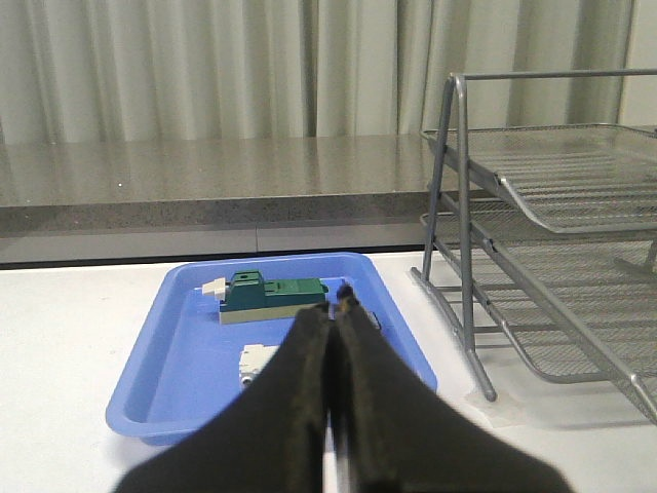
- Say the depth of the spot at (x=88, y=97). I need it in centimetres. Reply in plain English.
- The depth of the spot at (x=88, y=97) is 127.4 cm.
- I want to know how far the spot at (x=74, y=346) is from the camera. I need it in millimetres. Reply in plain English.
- Measured from the camera, the spot at (x=74, y=346) is 543 mm away.
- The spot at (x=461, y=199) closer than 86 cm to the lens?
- yes
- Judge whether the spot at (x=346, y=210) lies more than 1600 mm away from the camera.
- no
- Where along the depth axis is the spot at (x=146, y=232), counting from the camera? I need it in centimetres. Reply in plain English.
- The distance from the camera to the spot at (x=146, y=232) is 75.2 cm.
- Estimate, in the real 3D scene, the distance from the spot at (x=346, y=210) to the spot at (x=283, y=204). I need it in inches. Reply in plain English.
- The distance of the spot at (x=346, y=210) from the spot at (x=283, y=204) is about 3.7 in.
